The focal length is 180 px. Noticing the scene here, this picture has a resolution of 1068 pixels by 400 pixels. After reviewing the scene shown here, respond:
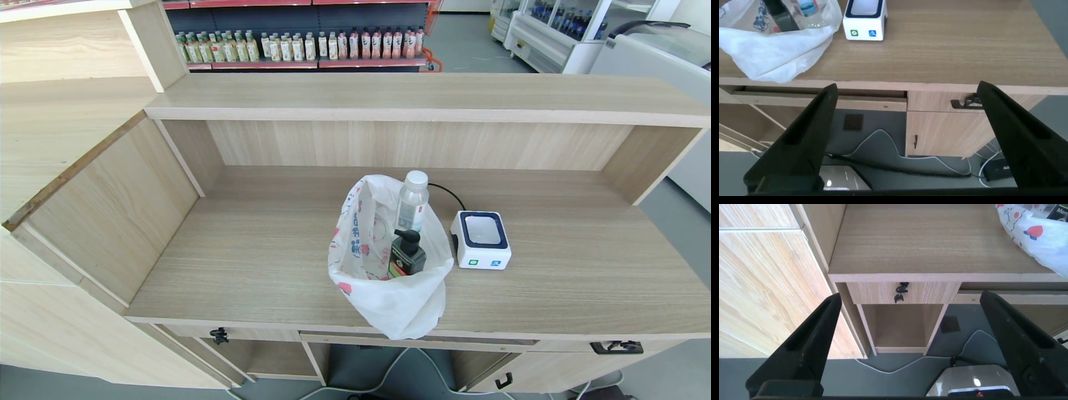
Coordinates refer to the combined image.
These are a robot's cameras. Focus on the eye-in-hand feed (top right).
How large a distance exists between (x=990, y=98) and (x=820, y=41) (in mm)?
399

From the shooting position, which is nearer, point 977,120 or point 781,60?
point 781,60

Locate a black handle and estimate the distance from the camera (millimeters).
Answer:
[967,102], 451 millimeters

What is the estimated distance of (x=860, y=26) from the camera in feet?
1.402

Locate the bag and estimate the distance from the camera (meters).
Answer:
(773,46), 0.355 meters

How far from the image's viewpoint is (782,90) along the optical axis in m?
0.511

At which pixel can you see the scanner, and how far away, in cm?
(864, 21), 41.8 cm

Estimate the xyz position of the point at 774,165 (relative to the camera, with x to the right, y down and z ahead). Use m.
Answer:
(-0.044, 0.026, 0.065)

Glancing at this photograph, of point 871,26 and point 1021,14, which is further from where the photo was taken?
point 1021,14

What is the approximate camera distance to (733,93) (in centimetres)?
50.4

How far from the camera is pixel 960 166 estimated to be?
0.974m

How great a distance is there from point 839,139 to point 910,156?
42.8 centimetres

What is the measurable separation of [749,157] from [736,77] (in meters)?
0.912

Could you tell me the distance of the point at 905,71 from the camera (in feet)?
1.327

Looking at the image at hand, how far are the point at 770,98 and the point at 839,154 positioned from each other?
1.967 feet

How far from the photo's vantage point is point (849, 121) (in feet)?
3.650

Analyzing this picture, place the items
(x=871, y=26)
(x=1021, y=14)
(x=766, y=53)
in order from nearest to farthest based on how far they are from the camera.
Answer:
1. (x=766, y=53)
2. (x=871, y=26)
3. (x=1021, y=14)

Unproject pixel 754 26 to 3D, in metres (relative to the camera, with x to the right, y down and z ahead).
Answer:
(-0.345, -0.170, 0.437)

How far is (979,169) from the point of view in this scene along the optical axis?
3.158 ft

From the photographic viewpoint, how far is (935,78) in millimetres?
392

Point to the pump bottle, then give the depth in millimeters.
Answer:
(778, 15), 362 millimeters
